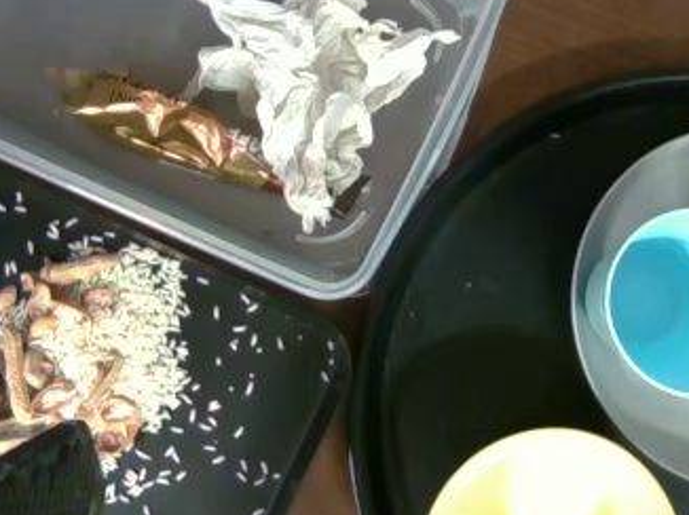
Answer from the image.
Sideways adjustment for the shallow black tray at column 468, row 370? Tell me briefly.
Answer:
Close to 15 mm to the right.
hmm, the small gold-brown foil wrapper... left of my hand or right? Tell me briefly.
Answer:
Easy: left.
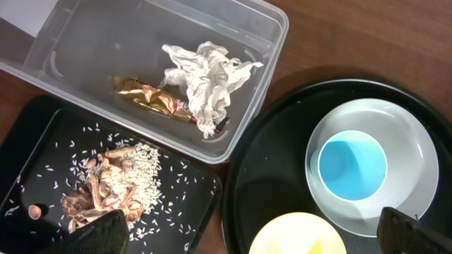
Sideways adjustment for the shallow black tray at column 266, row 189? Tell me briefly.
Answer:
Close to 15 mm to the right.
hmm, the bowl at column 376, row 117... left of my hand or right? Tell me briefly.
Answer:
Easy: right.
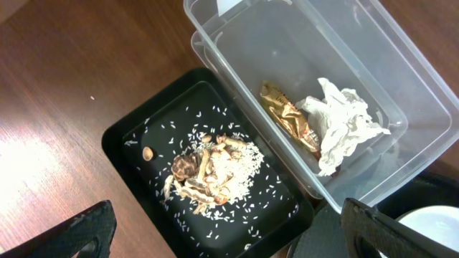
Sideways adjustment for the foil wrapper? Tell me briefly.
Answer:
Close to 71 mm to the right.
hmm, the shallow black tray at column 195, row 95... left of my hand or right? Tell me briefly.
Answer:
Easy: left.
